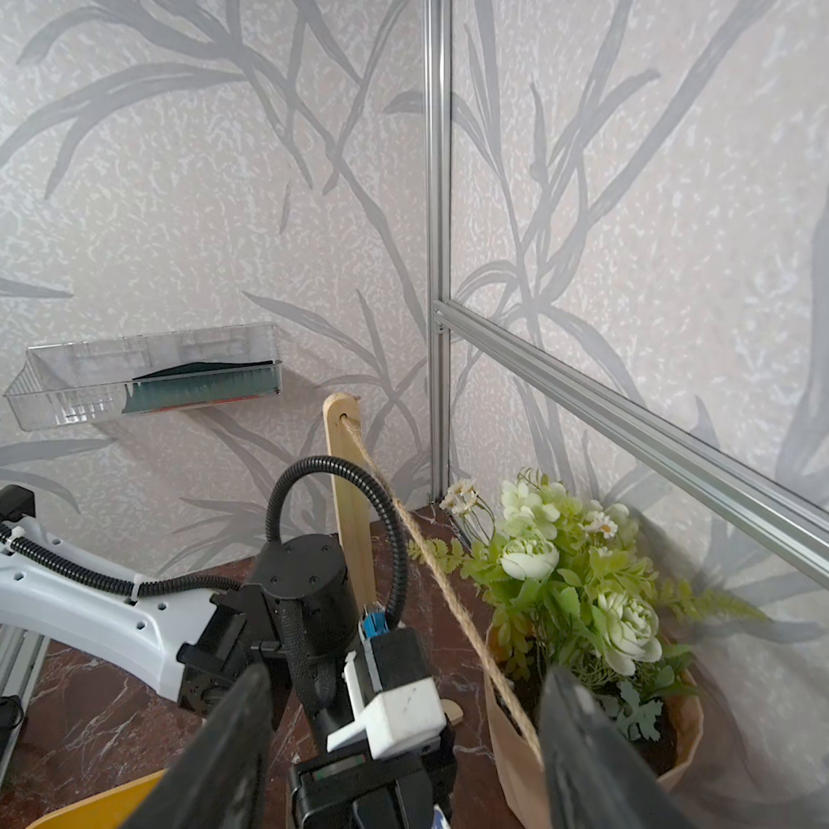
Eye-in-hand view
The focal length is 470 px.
Tell me if the flower pot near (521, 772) is further right than the fingers. Format: JSON -> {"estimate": true}
At what distance from the camera does the flower pot appear, in m? Format: JSON -> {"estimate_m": 0.442}
is the twine on the gripper's right side
Format: JSON -> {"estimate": false}
